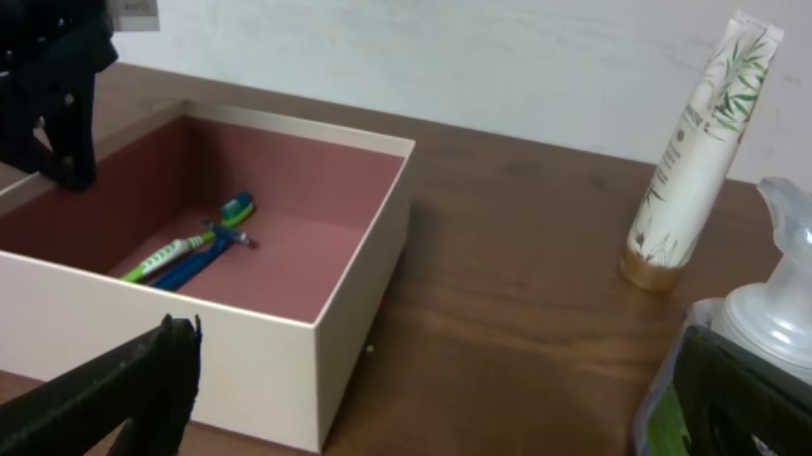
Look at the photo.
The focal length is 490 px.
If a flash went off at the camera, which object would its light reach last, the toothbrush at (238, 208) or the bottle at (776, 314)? the toothbrush
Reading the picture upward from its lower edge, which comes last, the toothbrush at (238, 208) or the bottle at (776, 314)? the toothbrush
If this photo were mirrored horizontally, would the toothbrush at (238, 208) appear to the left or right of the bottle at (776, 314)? right
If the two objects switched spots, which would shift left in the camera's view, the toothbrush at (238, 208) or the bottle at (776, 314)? the bottle
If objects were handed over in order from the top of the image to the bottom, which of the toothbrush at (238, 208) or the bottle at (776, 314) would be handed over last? the bottle
